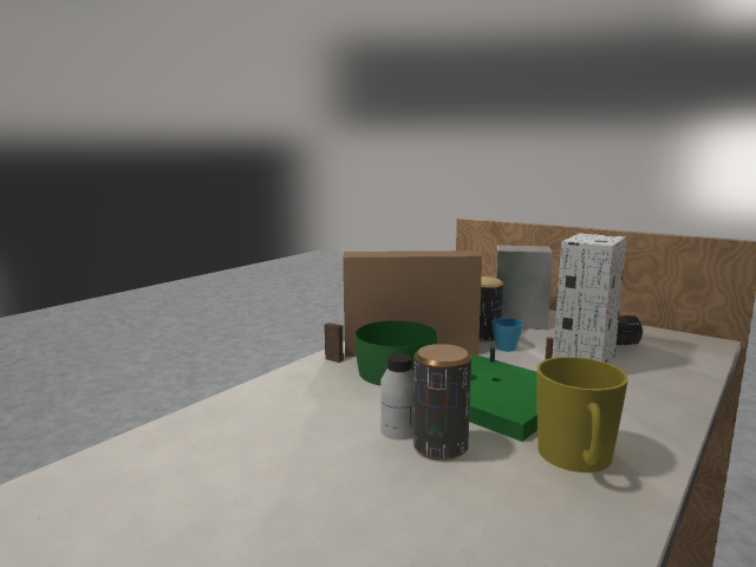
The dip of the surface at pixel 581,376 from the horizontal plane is 86°.
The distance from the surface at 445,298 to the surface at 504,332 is 125 millimeters.
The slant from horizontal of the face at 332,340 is 90°.
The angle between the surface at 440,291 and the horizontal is 90°.
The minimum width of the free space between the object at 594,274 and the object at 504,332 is 72 millimeters.
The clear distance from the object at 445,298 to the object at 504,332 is 29 millimeters.
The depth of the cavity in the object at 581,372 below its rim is 99 millimeters.
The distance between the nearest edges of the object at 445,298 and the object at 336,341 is 16 millimeters.
